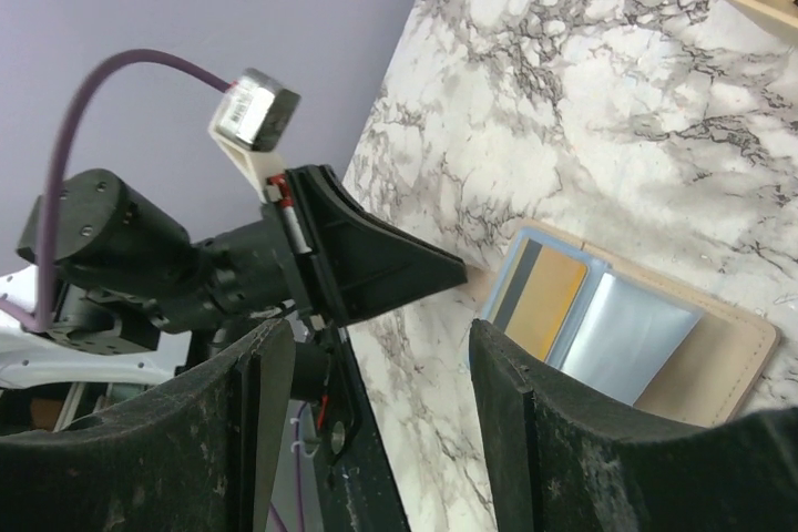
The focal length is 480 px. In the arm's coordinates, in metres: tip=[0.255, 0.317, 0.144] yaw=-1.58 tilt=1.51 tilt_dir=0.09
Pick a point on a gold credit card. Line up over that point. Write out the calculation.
Gold credit card: pixel (544, 277)
Going straight down, the gripper lands at: (650, 396)
Error right in the picture ≈ -0.037 m
Error up in the picture ≈ 0.078 m
Picture right, in the arm's axes = (cos(yaw), sin(yaw)) = (cos(-1.58), sin(-1.58)) = (-0.009, -1.000)
Picture up, in the arm's axes = (-sin(yaw), cos(yaw)) = (1.000, -0.009)
Move = error right × picture right + error up × picture up = -0.037 × (-0.009, -1.000) + 0.078 × (1.000, -0.009) = (0.078, 0.036) m
Goal = tip + move = (0.255, 0.317) + (0.078, 0.036) = (0.333, 0.353) m
Length of the move = √(0.078² + 0.036²) = 0.086 m
Lined up already (within 0.02 m)? 0.086 ≥ 0.02, so no
